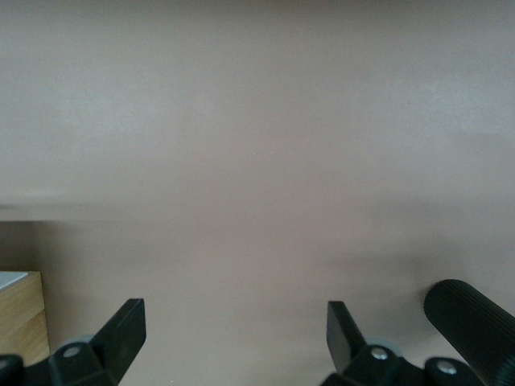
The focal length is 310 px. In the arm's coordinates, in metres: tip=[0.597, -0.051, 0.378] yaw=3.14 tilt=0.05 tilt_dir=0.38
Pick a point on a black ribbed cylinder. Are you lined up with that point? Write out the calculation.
Black ribbed cylinder: pixel (474, 322)
Spot straight below the gripper: (260, 199)
Offset right in the picture ≈ 0.301 m
Offset up in the picture ≈ -0.162 m
Picture right, in the arm's axes = (cos(yaw), sin(yaw)) = (cos(3.14), sin(3.14)) = (-1.000, 0.002)
Picture up, in the arm's axes = (-sin(yaw), cos(yaw)) = (-0.002, -1.000)
Move = offset right · picture right + offset up · picture up = 0.301 · (-1.000, 0.002) + (-0.162) · (-0.002, -1.000) = (-0.301, 0.163) m
Goal = tip + move = (0.597, -0.051) + (-0.301, 0.163) = (0.296, 0.112) m
Distance to move = √((-0.301)² + 0.163²) = 0.342 m
Lined up (within 0.02 m)? 0.342 ≥ 0.02, so no
